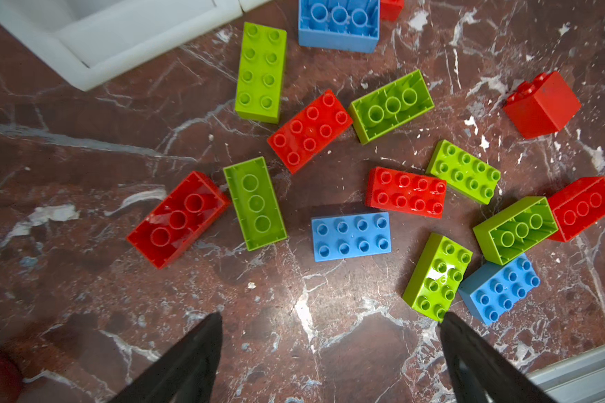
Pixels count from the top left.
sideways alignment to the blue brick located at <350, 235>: Right 0.018 m
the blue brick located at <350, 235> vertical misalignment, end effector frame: Down 0.024 m
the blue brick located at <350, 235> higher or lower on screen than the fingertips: Higher
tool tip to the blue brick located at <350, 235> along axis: 0.093 m
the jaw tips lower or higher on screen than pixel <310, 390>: Higher
